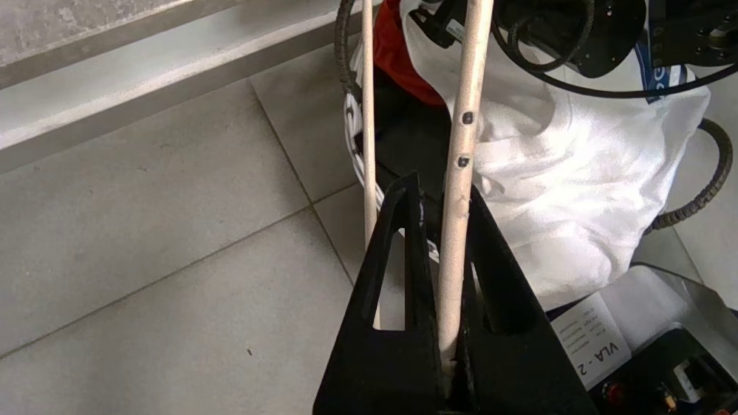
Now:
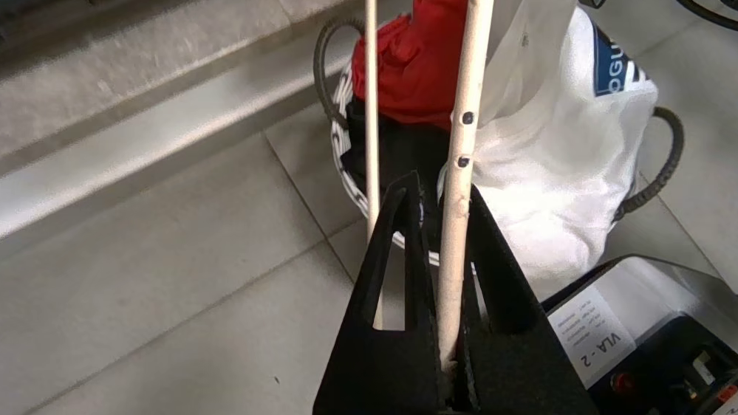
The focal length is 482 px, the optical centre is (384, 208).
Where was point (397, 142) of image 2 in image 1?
[419, 124]
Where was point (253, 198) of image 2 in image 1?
[234, 153]
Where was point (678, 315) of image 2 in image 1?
[674, 327]
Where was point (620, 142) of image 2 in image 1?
[660, 153]
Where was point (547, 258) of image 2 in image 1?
[567, 272]
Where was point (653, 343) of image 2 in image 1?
[647, 353]
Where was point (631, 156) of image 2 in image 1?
[671, 170]
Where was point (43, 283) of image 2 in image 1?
out of view
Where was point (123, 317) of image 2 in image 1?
[80, 274]
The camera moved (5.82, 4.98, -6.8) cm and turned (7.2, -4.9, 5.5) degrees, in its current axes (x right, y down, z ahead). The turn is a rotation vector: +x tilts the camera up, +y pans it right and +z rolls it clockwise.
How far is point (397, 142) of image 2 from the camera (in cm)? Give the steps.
Same point in image 1: (419, 124)
Lens distortion: small
Corrected for the turn = (419, 124) rotated by (-7.2, 4.9, -5.5) degrees = (455, 180)
Disparity in x = 455 - 397 = 58 px
Pixels from centre = 455 - 384 = 71 px
Depth = (focal length × move right - pixels from centre × move ahead) / disparity = (482 × 5.82 - 71 × (-6.8)) / 58 = (2805.24 - (-482.8)) / 58 = 3288.04 / 58 = 56.7 cm
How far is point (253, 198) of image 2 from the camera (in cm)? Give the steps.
Same point in image 1: (234, 153)
Lens distortion: small
Corrected for the turn = (234, 153) rotated by (-7.2, 4.9, -5.5) degrees = (277, 227)
Disparity in y = 227 - 198 = 29 px
Pixels from centre = 227 - 208 = 19 px
Depth = (focal length × move down - pixels from centre × move ahead) / disparity = (482 × 4.98 - 19 × (-6.8)) / 29 = (2400.36 - (-129.2)) / 29 = 2529.56 / 29 = 87.2 cm
